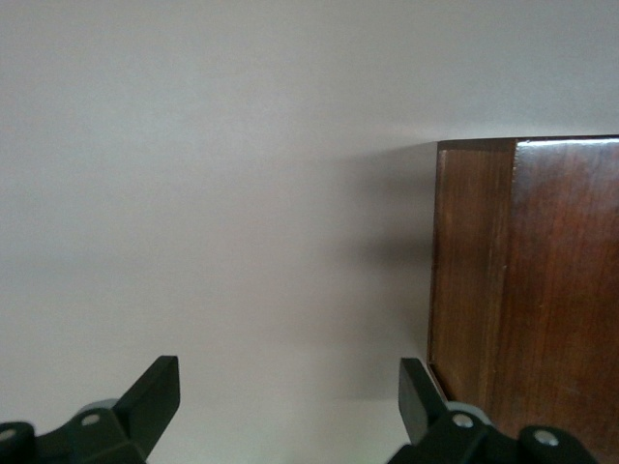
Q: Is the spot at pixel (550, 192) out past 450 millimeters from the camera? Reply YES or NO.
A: NO
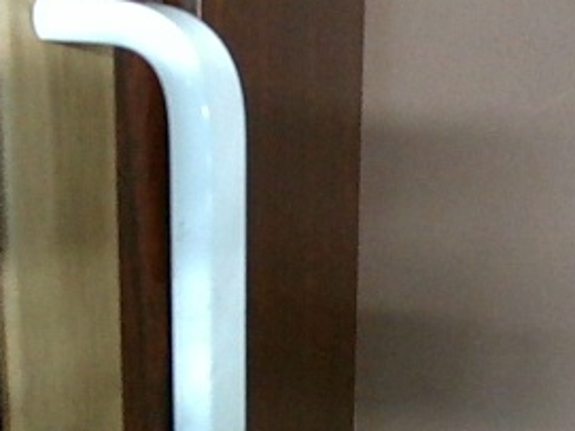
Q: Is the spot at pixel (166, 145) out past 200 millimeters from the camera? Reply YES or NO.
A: NO
